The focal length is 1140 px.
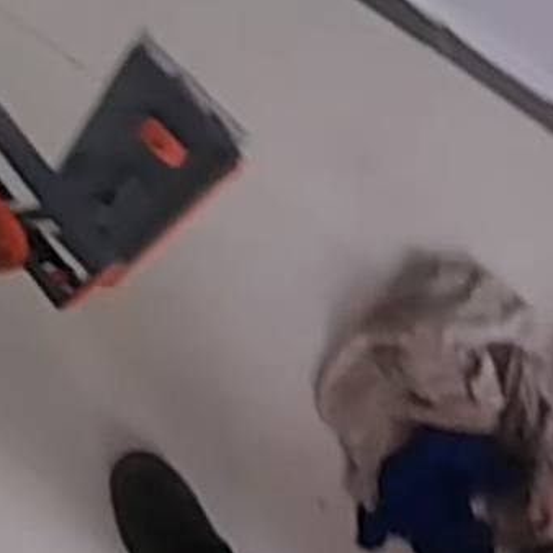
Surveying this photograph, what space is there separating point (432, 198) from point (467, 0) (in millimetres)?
221

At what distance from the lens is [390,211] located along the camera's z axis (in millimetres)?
1334

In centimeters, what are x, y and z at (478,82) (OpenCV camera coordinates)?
(22.4, -21.5, 128.2)

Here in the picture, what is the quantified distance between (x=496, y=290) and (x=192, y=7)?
1.560 ft

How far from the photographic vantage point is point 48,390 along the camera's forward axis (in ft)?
4.435

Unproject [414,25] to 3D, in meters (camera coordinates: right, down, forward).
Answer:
(0.154, -0.280, 1.288)

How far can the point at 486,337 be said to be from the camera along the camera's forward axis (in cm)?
127.0

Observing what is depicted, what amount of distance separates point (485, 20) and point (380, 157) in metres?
0.190

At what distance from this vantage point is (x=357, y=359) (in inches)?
49.69

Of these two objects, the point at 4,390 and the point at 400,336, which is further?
the point at 4,390

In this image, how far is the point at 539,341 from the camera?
1.294m

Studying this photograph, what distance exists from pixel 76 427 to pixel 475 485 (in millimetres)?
469

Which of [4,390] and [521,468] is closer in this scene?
[521,468]

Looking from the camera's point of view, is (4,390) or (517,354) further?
(4,390)

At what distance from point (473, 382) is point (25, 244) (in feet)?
2.213

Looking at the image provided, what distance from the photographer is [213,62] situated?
1338 millimetres

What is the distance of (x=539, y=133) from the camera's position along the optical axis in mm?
1268

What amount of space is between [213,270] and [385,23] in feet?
1.131

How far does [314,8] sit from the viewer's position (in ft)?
4.259

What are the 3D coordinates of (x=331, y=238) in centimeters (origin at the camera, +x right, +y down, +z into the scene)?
(6.4, -4.5, 134.3)

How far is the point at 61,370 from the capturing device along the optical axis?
1.340 metres
